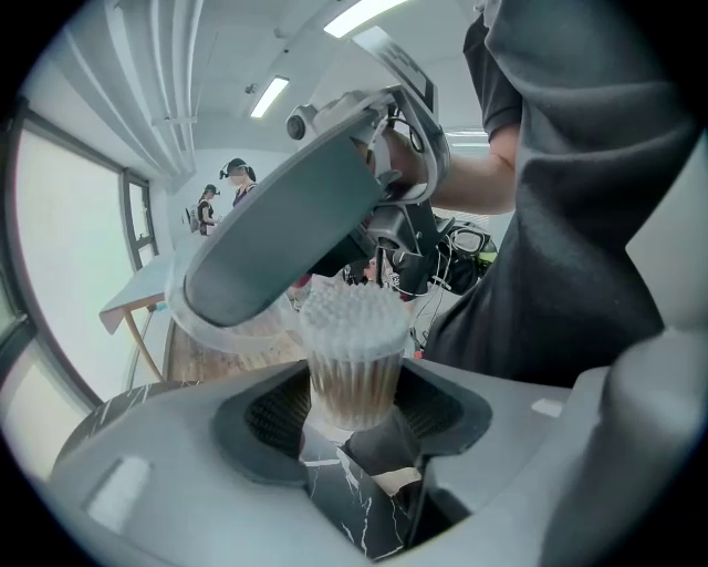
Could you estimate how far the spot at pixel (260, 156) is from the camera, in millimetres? 3079
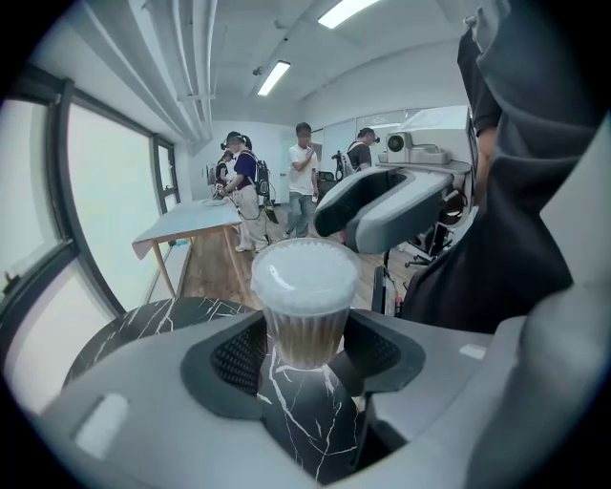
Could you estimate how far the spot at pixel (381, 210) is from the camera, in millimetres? 76
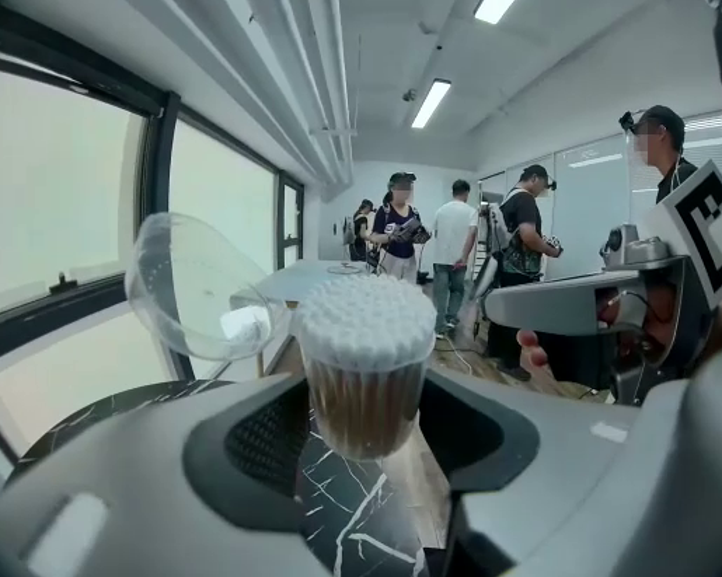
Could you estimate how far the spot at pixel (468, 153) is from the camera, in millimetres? 3787
